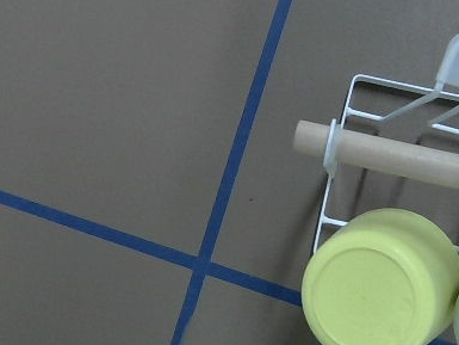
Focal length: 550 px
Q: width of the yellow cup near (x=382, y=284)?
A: 5.8 cm
